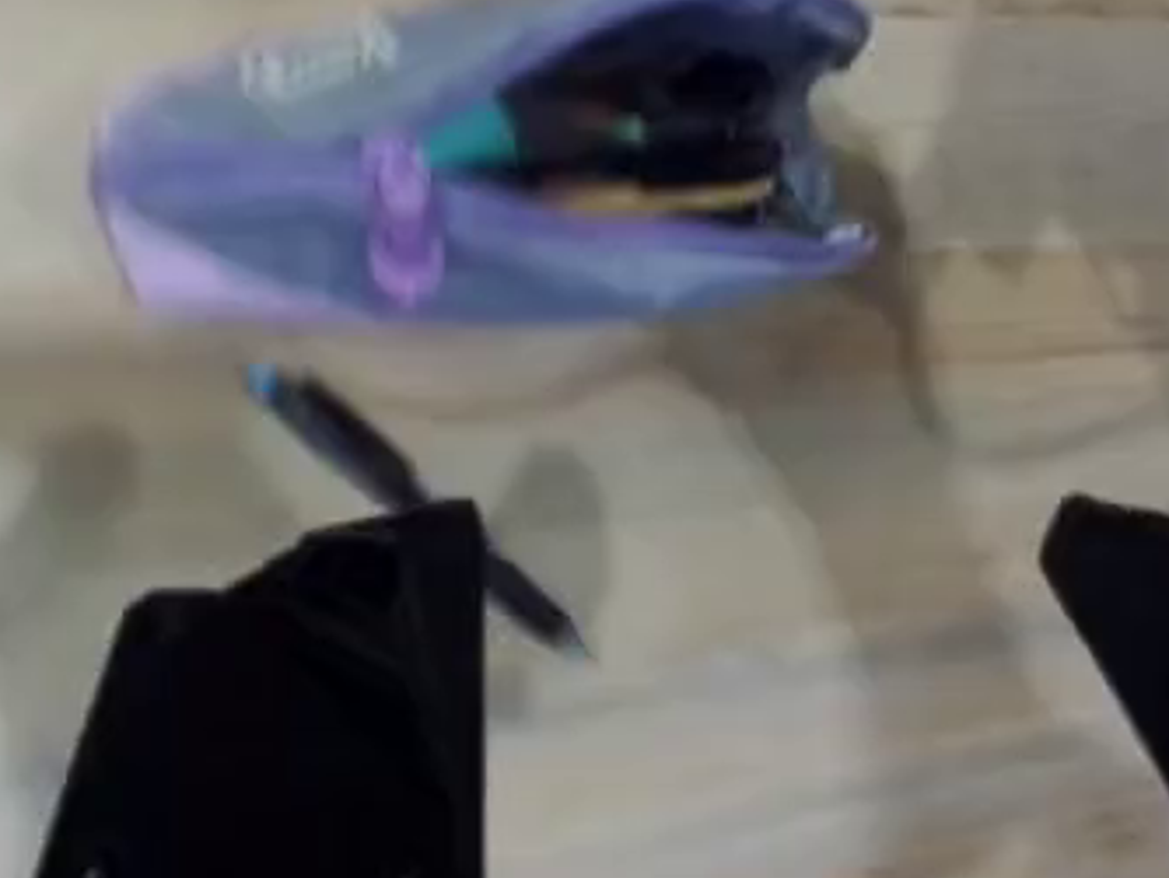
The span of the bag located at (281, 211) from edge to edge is 3.5 inches.
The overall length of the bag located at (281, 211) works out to 8.7 inches.
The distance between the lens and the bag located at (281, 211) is 12.6 inches.
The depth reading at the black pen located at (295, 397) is 15.3 inches.
